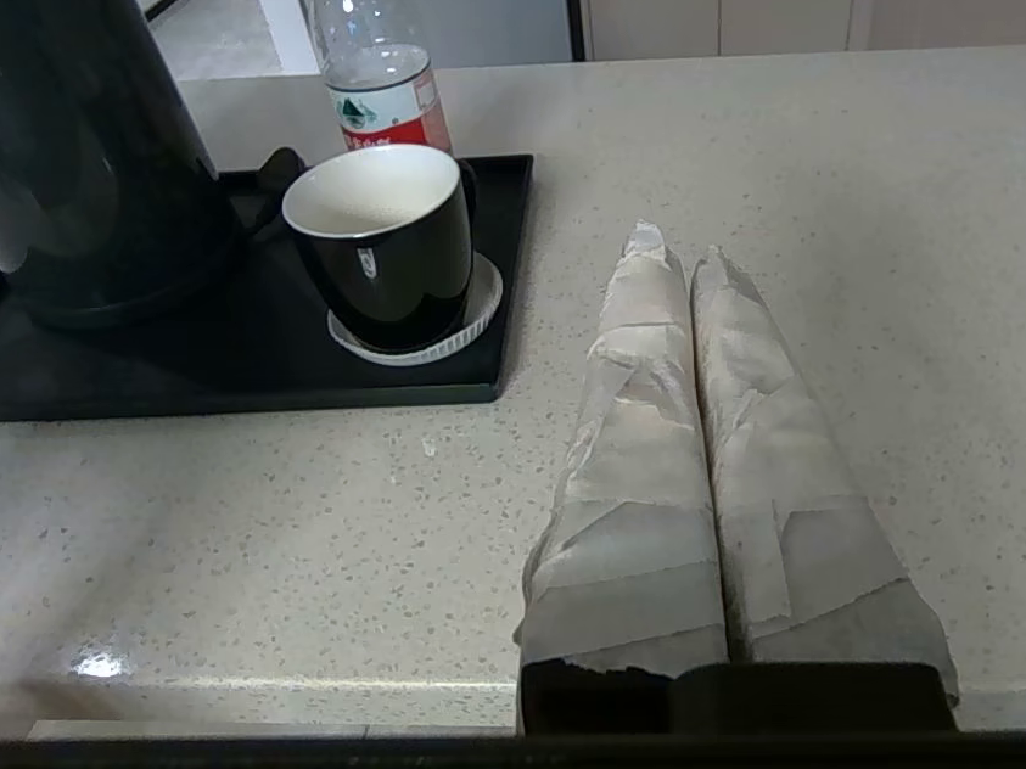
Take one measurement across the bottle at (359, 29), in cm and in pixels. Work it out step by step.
Physical size ~ 6.0 cm
Endpoints: (315, 40), (418, 16)
Size in the image = sqrt((418 - 315)**2 + (40 - 16)**2) = 106 px
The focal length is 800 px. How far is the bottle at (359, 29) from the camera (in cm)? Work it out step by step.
Depth = focal length * physical size / size in the image = 800 * 6.0 / 106 = 45.3 cm
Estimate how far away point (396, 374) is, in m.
0.433
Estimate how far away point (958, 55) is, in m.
0.683
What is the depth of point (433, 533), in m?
0.364
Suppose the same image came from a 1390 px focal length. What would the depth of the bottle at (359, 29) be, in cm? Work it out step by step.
Depth = focal length * physical size / size in the image = 1390 * 6.0 / 106 = 78.7 cm
